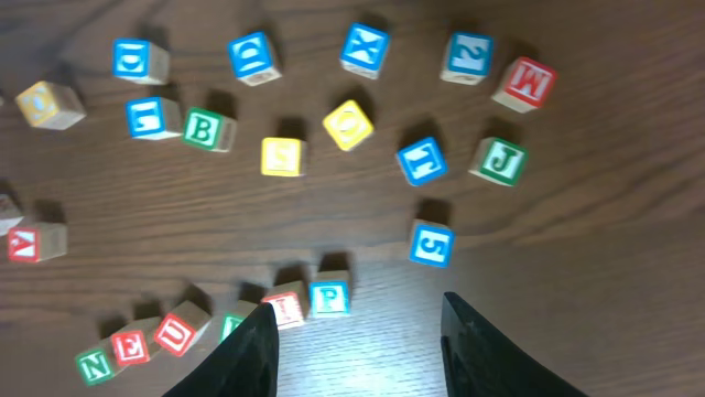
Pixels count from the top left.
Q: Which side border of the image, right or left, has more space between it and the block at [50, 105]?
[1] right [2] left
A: [1] right
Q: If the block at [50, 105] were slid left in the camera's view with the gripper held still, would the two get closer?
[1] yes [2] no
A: [2] no
